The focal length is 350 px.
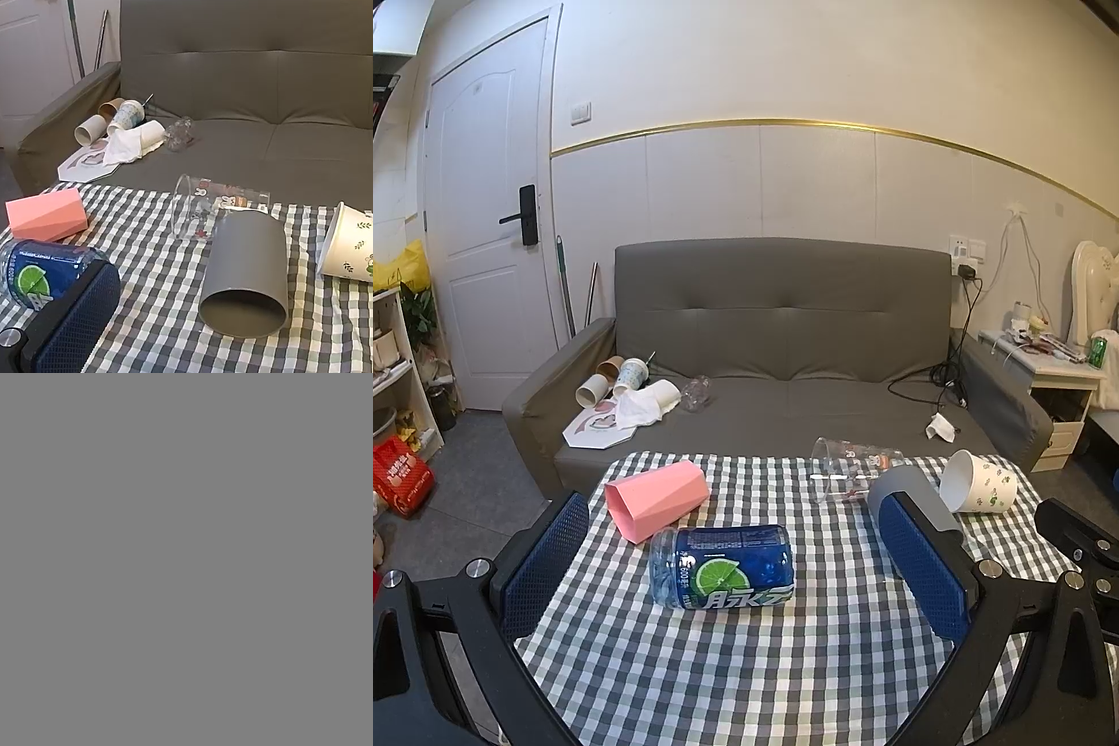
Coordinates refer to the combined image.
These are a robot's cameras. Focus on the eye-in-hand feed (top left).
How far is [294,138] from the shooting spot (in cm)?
96.1

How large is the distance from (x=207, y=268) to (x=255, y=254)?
4.1cm

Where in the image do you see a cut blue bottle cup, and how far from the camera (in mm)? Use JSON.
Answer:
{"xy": [46, 272], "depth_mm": 292}

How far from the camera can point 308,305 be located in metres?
0.290

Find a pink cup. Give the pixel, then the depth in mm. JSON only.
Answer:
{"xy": [46, 216], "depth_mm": 390}

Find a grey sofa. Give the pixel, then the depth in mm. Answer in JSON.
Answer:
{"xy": [296, 100], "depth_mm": 1020}

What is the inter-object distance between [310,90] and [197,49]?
0.397m

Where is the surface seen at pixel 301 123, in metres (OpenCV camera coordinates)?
(0.353, -0.195, 1.029)

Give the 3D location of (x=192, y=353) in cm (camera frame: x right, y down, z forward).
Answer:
(-0.1, 14.1, 27.4)

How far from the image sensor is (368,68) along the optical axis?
0.896 meters

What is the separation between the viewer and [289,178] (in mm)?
814

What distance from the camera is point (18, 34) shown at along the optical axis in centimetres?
149.2

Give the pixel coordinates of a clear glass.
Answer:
(210, 213)

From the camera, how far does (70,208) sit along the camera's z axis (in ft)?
1.329

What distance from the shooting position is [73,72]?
4.866 ft

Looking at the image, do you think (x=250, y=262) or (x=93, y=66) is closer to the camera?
(x=250, y=262)

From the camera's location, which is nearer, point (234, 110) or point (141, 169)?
point (141, 169)

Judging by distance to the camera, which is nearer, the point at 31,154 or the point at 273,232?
the point at 273,232

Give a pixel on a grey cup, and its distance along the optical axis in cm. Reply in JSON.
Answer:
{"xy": [247, 275], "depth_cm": 25.4}

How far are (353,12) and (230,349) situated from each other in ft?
3.213

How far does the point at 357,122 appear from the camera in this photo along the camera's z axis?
3.189ft

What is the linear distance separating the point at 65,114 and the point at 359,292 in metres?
0.996
